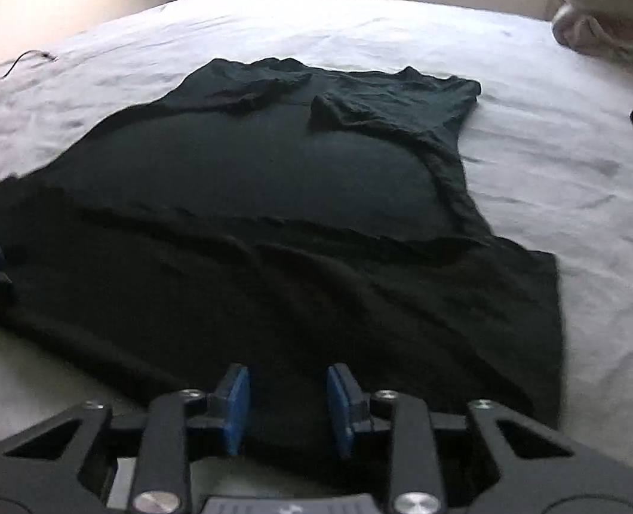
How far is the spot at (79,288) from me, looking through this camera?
Approximately 7.8 inches.

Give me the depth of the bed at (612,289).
Approximately 7.6 inches.

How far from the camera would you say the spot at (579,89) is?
Approximately 19.6 inches.

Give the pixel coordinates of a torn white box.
I can't answer that: there isn't a torn white box in the photo.

